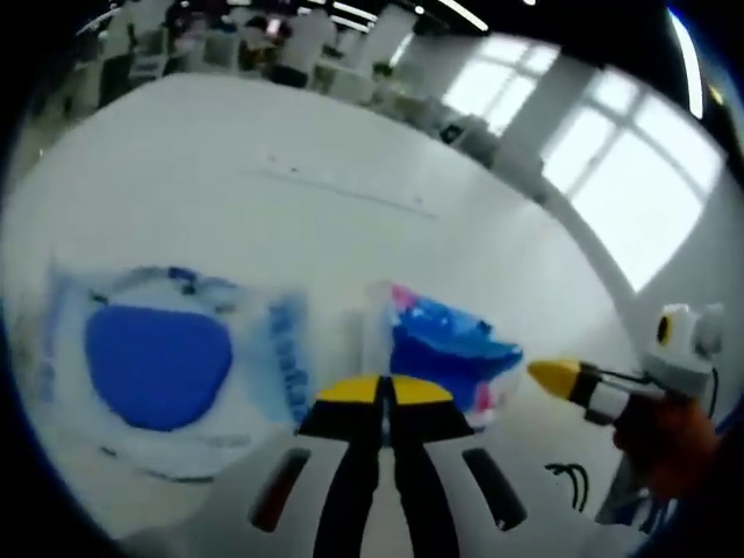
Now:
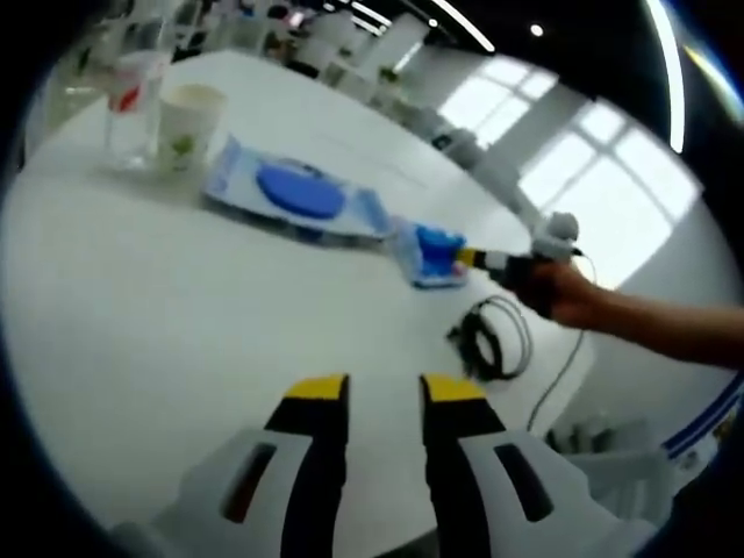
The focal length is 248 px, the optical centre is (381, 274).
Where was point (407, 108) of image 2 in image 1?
[409, 101]
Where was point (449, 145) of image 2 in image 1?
[460, 136]
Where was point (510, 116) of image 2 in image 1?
[519, 96]
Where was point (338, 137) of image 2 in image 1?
[279, 166]
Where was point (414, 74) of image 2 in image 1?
[411, 66]
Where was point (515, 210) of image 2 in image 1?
[541, 202]
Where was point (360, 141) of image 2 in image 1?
[323, 160]
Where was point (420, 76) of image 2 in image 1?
[417, 67]
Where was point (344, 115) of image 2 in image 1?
[307, 123]
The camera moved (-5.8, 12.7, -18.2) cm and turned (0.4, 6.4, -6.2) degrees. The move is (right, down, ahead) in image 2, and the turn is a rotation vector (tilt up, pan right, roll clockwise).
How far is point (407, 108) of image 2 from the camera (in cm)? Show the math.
Same point in image 1: (409, 101)
Lens distortion: too large to triangulate
Depth by eye ≈ 253.7 cm
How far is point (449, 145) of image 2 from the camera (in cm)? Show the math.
Same point in image 1: (460, 136)
Lens distortion: too large to triangulate
Depth by eye ≈ 208.3 cm
